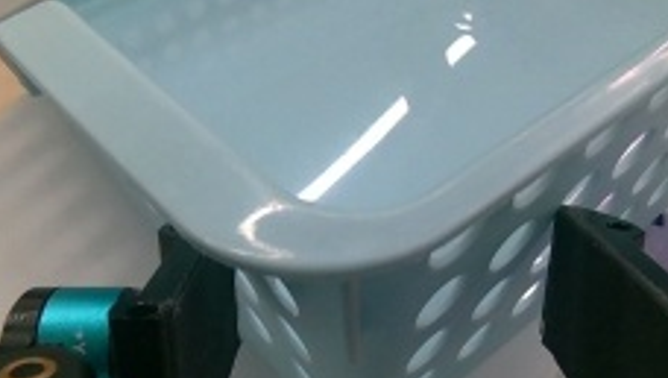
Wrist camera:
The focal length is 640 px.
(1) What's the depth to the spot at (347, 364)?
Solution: 3.5 in
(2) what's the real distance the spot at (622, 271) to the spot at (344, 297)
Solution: 1.4 in
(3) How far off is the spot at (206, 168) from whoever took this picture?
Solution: 3.2 in
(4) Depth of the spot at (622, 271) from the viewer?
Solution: 3.2 in
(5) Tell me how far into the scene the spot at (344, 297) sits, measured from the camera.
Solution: 3.1 in
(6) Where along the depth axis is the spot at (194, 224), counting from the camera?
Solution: 3.0 in
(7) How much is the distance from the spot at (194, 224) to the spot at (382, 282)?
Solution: 0.9 in
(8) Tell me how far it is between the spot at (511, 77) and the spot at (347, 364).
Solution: 5.8 in
